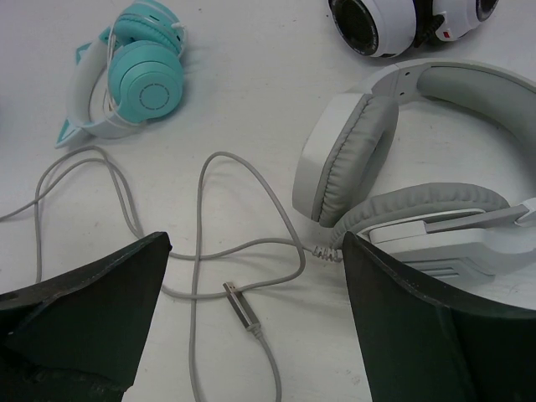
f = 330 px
If the headphones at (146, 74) and the ear cup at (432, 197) swapped places, on which side of the ear cup would the headphones then be in the image, right or left?
A: left
B: right

B

If a tape measure were stretched from the ear cup to the headphones, which way would it unroll in the image, left or right?
A: right
B: left

B

If the items were numbered upward starting from the bottom of the picture, which of the headphones or the ear cup gets the smaller number?
A: the headphones
B: the ear cup

B

If a ripple spread out evenly in all directions from the camera, which object would it pass first, the headphones or the ear cup?
A: the headphones
B: the ear cup

B

